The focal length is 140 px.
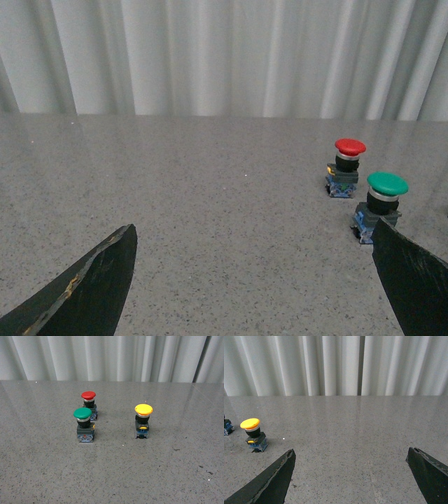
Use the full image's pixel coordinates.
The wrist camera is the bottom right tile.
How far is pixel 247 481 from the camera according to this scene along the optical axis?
26.8 cm

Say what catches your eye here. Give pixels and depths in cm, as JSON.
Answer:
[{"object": "round yellow mushroom cap", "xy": [253, 435], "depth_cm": 32.2}]

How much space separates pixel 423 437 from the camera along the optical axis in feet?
1.265

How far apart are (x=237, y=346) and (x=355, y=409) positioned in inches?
24.13

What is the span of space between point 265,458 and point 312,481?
0.133 metres

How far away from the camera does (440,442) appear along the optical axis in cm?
36.7

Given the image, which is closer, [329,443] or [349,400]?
[329,443]

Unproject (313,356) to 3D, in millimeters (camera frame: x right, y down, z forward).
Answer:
(-100, -292, 620)

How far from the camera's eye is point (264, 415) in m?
0.508

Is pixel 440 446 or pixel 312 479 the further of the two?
pixel 440 446

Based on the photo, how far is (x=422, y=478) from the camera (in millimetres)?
85

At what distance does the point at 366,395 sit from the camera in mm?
694

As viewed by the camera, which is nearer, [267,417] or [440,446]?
[440,446]

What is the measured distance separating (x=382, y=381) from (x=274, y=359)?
20.76 inches

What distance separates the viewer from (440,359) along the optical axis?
61.2 cm

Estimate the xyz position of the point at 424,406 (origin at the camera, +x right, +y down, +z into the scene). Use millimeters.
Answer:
(366, -66, 570)

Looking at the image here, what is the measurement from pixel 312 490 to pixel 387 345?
0.624 metres

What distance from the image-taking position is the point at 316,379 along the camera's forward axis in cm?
67.4
